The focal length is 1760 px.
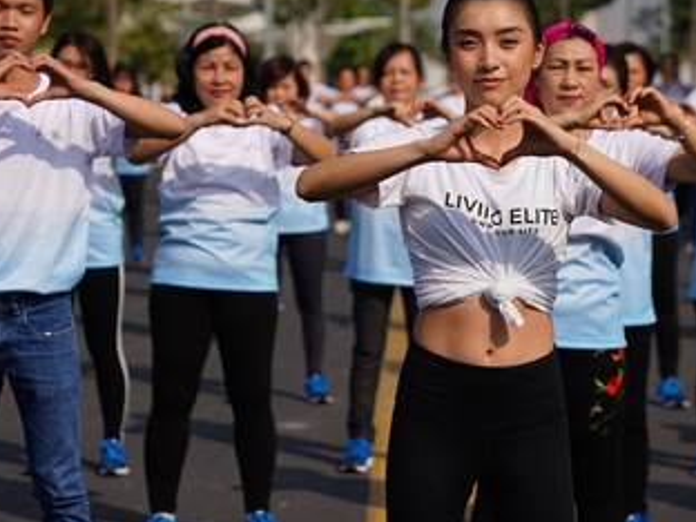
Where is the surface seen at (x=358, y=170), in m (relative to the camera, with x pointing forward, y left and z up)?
(4.12, -0.02, 0.21)

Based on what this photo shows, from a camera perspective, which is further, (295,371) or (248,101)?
(295,371)

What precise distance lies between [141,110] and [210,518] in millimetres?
2835

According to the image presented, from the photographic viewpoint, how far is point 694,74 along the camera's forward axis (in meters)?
78.3

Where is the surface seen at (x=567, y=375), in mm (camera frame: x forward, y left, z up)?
(5738, -720, -378)

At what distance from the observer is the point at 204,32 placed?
23.0 ft

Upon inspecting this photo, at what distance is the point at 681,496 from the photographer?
8191 mm

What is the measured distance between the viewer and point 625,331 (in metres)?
6.69

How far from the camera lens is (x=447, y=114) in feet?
29.6

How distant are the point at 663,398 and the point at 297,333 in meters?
3.76

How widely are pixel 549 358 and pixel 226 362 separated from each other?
3.00 m

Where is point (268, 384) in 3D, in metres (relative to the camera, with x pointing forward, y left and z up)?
(7.24, 0.32, -0.51)

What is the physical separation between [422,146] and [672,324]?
672 cm

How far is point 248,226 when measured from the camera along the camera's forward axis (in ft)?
23.5

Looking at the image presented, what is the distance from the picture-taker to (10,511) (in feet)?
26.0

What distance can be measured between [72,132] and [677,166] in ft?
6.26

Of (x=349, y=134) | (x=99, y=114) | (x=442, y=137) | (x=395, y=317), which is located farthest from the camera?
(x=395, y=317)

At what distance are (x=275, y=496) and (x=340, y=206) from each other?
14.8 metres

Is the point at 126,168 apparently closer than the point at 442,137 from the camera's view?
No

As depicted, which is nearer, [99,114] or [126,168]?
[99,114]

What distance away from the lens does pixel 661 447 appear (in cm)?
932

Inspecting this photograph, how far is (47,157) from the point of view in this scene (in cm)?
557

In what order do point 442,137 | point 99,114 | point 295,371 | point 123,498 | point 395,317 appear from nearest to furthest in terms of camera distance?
point 442,137
point 99,114
point 123,498
point 295,371
point 395,317
